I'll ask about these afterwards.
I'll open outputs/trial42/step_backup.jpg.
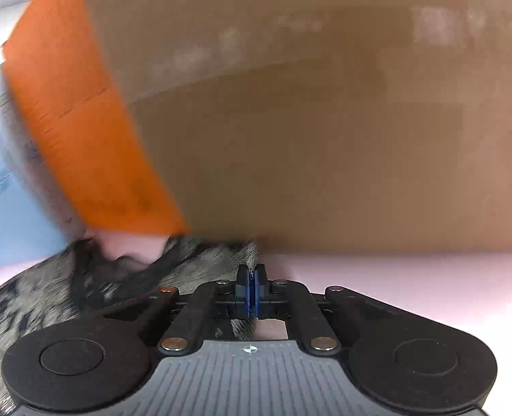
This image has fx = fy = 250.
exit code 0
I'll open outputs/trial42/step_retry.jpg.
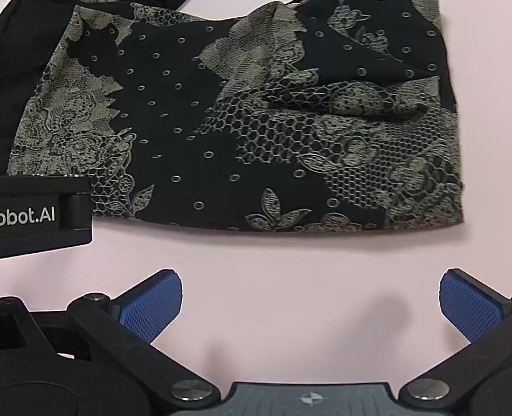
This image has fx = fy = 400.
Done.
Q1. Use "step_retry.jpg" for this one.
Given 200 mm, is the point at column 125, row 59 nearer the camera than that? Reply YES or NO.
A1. NO

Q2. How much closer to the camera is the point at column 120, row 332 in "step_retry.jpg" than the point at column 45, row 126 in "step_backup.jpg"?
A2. 116 mm

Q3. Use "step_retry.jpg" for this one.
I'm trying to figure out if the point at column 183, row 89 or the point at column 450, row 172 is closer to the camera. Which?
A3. the point at column 450, row 172

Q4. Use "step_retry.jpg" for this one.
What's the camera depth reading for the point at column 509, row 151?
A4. roughly 191 mm

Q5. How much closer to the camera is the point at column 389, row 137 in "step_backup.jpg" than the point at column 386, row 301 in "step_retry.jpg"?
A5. 74 mm

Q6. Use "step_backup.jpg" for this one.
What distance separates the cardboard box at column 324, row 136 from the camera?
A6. roughly 110 mm

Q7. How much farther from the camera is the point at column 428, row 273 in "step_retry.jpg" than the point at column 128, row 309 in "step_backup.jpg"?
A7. 102 mm

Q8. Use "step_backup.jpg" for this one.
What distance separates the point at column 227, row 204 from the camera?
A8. roughly 160 mm

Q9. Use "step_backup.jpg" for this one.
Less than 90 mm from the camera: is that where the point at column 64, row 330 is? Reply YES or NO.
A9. YES

